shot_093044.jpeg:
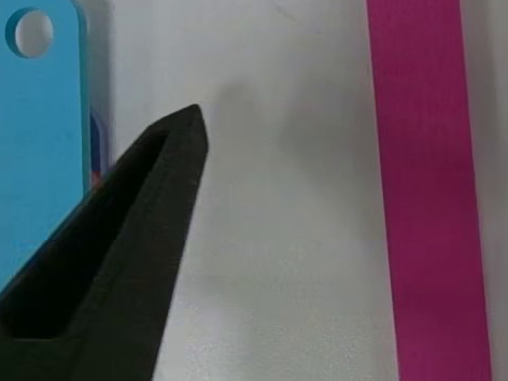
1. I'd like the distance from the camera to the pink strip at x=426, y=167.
13.1 centimeters
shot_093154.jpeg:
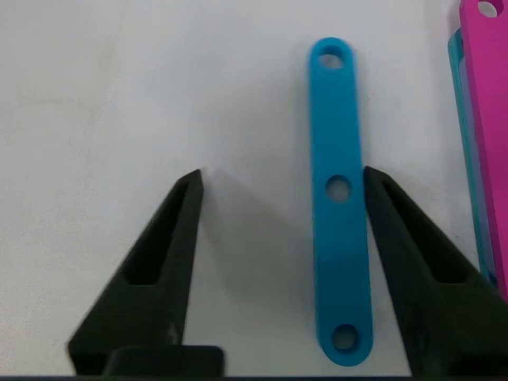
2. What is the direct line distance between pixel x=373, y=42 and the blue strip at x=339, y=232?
8.0 centimeters
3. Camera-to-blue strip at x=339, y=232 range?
11.7 centimeters
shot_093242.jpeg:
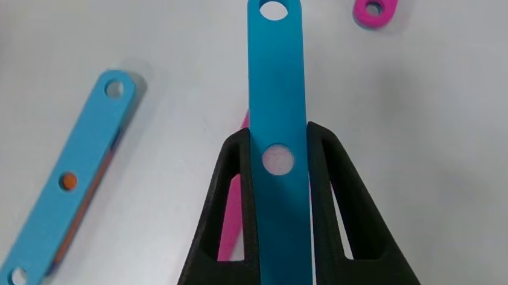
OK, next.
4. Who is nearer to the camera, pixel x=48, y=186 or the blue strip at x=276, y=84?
The blue strip at x=276, y=84
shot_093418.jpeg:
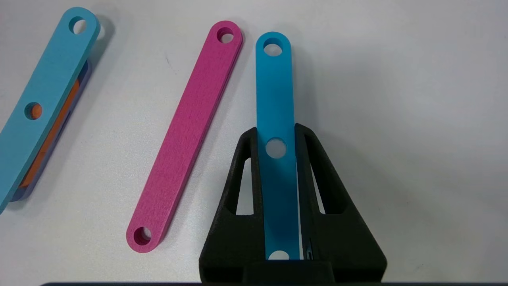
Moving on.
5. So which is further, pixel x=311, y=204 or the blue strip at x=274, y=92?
The blue strip at x=274, y=92
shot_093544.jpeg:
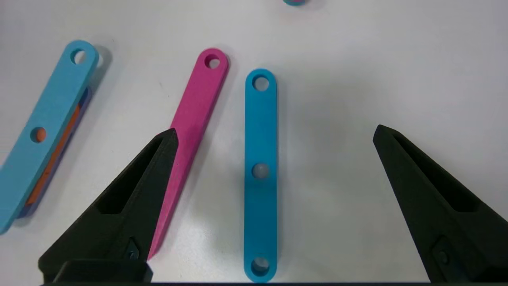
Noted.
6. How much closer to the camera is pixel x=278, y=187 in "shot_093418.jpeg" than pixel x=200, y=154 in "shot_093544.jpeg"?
2.8 centimeters
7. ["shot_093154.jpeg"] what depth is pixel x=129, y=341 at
7.2 centimeters
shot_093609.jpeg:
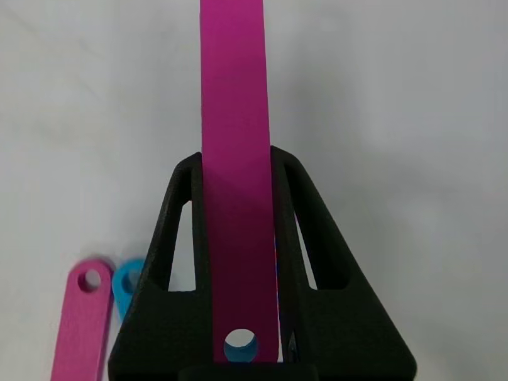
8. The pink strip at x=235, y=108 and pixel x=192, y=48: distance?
7.5 centimeters
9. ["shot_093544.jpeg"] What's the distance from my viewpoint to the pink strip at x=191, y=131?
14.8 centimeters
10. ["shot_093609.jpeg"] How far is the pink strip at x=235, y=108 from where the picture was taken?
12.4 centimeters
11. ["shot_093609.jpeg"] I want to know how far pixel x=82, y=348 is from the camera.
15.0 centimeters
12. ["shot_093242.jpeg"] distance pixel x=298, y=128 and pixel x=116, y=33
13.1 centimeters
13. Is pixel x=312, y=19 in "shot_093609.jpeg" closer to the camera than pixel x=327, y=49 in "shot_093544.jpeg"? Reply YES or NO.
NO
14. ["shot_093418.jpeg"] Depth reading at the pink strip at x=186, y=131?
13.5 centimeters
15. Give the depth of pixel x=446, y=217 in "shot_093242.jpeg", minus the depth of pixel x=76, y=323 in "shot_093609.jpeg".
3.7 centimeters
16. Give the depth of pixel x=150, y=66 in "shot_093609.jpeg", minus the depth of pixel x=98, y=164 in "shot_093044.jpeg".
2.8 centimeters
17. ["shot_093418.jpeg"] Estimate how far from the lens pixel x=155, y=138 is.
14.0 centimeters
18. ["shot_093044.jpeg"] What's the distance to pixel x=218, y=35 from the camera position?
14.7 centimeters
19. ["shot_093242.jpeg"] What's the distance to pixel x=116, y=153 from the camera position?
19.9 centimeters
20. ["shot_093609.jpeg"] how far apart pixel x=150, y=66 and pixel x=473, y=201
15.1 centimeters
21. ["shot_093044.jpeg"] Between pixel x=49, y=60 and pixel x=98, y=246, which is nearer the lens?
Pixel x=98, y=246
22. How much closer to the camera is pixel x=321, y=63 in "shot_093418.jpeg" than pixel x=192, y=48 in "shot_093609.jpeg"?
4.2 centimeters
